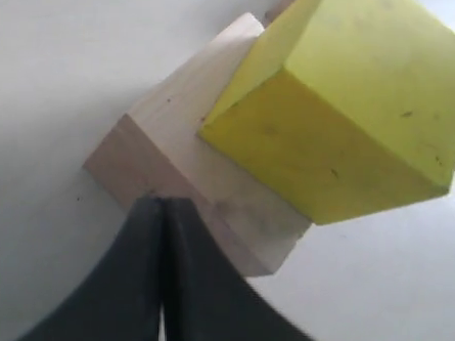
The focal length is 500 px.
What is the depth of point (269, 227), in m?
0.190
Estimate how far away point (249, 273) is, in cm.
19.4
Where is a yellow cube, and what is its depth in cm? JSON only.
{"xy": [345, 108], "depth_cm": 14.0}
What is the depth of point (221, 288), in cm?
7.9
